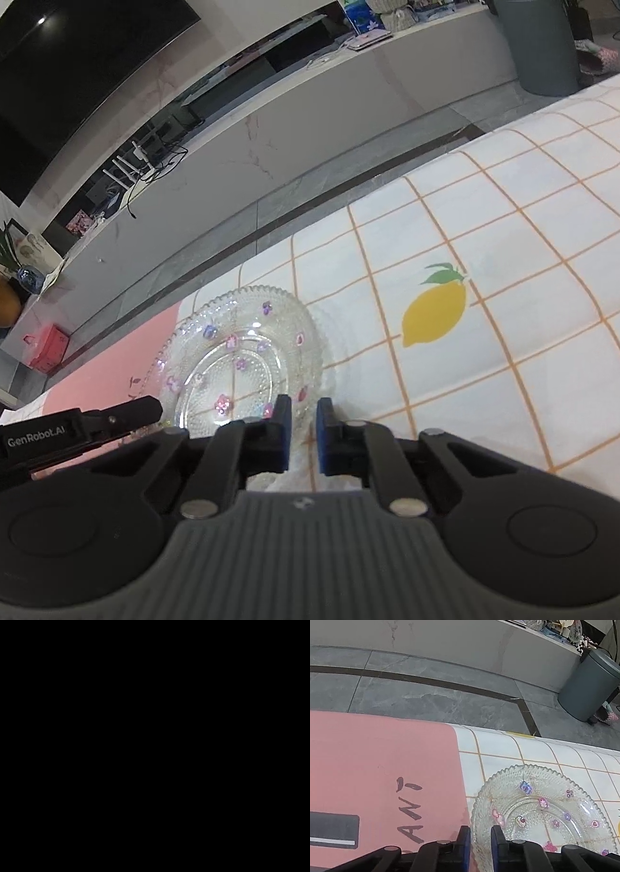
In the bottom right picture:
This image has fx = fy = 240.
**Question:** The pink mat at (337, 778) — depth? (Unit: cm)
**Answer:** Estimated at 16.6 cm.

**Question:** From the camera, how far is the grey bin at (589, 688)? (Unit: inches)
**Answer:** 46.7 in, roughly.

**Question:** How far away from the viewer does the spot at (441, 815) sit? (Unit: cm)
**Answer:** The spot at (441, 815) sits about 17.6 cm away.

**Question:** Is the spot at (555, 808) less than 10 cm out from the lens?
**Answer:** No

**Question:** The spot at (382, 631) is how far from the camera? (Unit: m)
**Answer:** 1.032 m, roughly.

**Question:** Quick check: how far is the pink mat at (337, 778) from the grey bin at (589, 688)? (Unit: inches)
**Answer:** Around 52.5 in, point to point.

